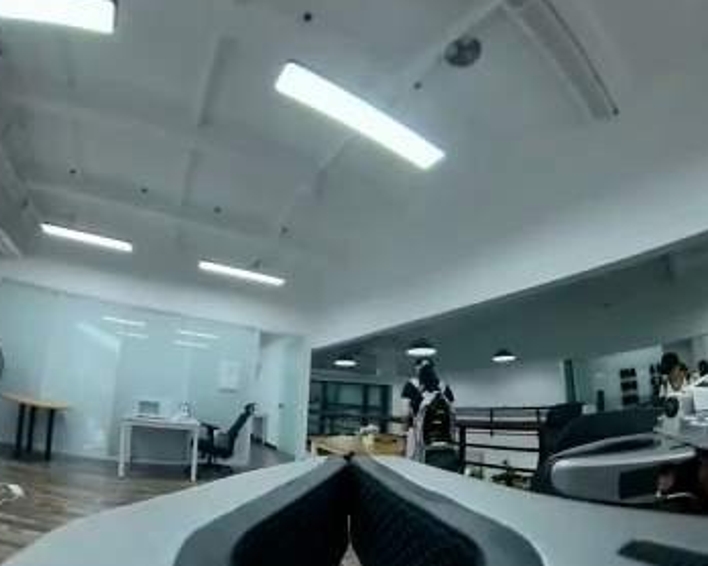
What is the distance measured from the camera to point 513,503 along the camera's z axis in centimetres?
6.3

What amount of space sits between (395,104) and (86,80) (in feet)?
9.581

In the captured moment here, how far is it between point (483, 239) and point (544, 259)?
0.697 meters

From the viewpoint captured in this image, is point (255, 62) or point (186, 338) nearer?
point (255, 62)

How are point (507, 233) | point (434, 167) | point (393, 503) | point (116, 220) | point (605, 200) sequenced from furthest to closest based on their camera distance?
point (116, 220)
point (434, 167)
point (507, 233)
point (605, 200)
point (393, 503)

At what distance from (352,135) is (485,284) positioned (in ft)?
6.491

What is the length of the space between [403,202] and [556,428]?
3090mm

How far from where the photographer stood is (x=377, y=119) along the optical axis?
70.65 inches

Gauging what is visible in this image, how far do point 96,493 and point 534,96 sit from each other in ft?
17.911

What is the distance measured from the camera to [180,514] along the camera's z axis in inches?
2.20

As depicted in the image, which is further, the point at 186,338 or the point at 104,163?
the point at 186,338

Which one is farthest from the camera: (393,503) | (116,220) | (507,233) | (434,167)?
(116,220)

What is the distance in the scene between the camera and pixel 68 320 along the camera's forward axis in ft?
10.985

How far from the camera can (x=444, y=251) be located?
3.392 metres

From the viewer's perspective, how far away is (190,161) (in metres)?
3.248

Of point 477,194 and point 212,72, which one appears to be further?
point 477,194

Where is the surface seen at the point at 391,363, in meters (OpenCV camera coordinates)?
(0.638, 1.342, 5.007)

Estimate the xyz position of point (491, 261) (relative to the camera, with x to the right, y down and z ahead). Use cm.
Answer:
(133.3, -21.6, 287.0)

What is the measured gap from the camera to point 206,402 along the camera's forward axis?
4.143m

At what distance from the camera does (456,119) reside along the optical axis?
2646 mm

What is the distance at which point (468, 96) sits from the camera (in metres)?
2.414

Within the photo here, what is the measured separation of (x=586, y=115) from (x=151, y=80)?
3.875 meters

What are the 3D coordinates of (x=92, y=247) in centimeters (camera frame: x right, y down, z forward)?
(-402.9, -61.4, 385.3)
